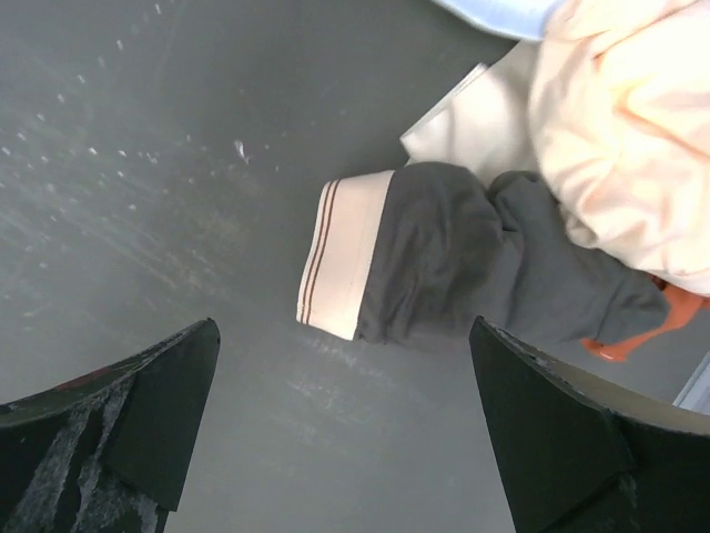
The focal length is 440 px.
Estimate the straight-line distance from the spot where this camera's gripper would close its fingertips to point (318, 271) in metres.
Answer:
0.090

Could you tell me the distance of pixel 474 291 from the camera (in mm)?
215

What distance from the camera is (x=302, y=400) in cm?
27.2

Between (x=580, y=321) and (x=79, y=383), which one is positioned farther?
(x=580, y=321)

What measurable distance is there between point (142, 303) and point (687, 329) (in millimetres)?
347

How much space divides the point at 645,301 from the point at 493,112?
13.3 cm

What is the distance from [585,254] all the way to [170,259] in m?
0.226

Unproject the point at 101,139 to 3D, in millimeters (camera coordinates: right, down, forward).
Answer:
(-140, -72, 237)

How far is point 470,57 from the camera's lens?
244 mm

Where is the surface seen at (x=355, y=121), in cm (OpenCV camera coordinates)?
(0.0, -8.4, 24.5)

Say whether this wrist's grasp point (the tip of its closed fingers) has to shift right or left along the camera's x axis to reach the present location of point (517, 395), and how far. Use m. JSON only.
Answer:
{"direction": "right", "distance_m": 0.044}

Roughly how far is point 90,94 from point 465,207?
0.686ft

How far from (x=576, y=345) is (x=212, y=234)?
0.780 ft

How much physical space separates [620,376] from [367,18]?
274 millimetres

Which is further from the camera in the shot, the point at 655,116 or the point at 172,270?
the point at 172,270

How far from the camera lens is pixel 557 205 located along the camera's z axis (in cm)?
21.6

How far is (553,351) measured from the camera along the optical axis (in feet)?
0.918

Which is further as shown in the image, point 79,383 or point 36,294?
point 36,294

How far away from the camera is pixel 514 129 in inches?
9.48

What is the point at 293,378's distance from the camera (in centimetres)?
26.9

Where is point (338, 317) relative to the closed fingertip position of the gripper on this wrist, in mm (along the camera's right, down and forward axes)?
(-5, 6, 93)

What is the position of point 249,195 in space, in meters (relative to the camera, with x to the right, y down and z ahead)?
(-0.060, -0.042, 0.248)

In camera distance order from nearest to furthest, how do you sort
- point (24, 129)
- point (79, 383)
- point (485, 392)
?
point (79, 383)
point (485, 392)
point (24, 129)

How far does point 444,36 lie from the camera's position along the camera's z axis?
9.48 inches

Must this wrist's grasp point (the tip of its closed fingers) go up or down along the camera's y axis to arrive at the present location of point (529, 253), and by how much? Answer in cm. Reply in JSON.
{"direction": "up", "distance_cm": 2.8}

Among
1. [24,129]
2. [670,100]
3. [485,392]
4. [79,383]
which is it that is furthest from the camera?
[24,129]

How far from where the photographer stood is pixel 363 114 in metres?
0.245
